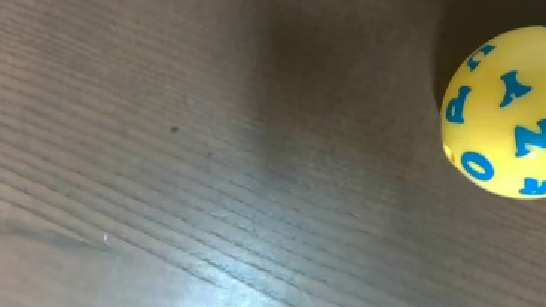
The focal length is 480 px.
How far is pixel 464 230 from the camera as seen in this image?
0.221 meters

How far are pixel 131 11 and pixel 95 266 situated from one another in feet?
0.399

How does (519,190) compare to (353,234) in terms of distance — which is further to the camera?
(353,234)

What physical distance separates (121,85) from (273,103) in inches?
2.82

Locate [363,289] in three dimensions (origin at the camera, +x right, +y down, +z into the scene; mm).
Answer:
(44, 66, 226)

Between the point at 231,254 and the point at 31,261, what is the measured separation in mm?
98

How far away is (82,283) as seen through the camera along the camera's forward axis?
0.781ft

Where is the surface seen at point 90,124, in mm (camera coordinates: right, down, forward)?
(-86, -13, 236)

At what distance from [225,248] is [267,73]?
0.084 meters

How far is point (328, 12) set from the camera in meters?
0.225

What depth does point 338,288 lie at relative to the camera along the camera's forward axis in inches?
8.94

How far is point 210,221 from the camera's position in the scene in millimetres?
232

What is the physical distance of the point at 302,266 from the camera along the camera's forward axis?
22.8 centimetres

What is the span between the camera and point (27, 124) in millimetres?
238

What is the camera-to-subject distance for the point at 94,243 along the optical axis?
0.237 metres

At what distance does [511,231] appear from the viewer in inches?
8.64

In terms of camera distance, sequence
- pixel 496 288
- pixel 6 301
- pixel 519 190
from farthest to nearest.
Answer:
pixel 6 301 > pixel 496 288 > pixel 519 190

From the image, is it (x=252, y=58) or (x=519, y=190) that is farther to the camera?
(x=252, y=58)

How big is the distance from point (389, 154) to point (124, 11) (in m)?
0.139

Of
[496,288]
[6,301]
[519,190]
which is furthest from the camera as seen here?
[6,301]

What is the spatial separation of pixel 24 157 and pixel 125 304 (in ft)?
0.281

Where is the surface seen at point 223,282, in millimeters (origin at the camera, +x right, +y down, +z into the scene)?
(-24, 62, 232)
